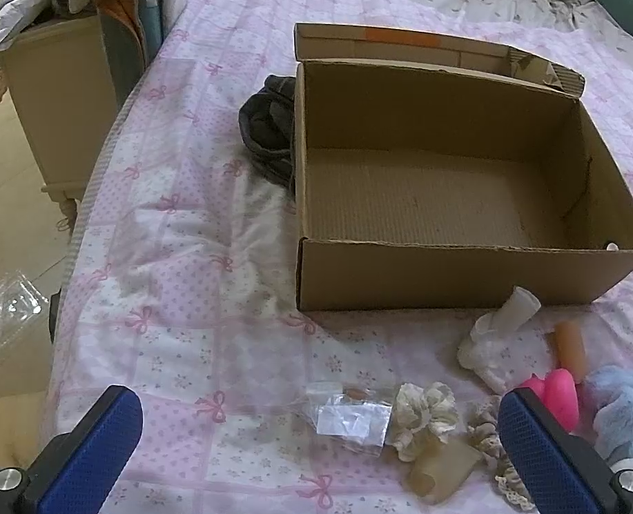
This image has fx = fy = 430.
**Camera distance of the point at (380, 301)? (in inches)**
12.2 inches

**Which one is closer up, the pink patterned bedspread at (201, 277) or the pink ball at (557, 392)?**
the pink ball

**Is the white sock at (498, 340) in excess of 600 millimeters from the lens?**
no

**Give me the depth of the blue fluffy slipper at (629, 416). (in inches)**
8.1 inches

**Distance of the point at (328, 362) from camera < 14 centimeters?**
no

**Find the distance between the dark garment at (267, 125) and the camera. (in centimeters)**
43.2 centimeters

